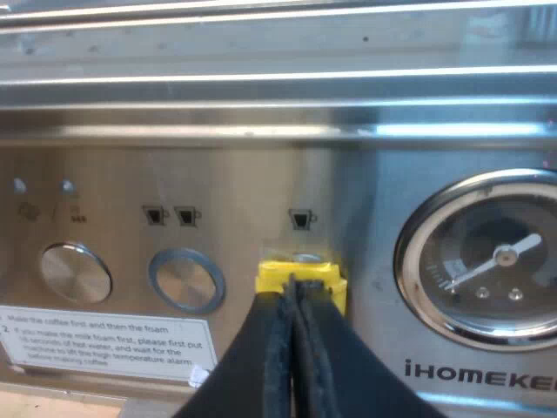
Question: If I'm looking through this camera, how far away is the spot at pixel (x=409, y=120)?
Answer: 16.8 centimeters.

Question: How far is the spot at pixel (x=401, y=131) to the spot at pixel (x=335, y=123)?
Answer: 2.1 centimeters.

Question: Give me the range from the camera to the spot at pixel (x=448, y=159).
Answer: 16.8 centimeters.

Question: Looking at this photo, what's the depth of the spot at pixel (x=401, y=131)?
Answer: 16.8 centimeters.

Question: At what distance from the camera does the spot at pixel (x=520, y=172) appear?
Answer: 16.6 centimeters.

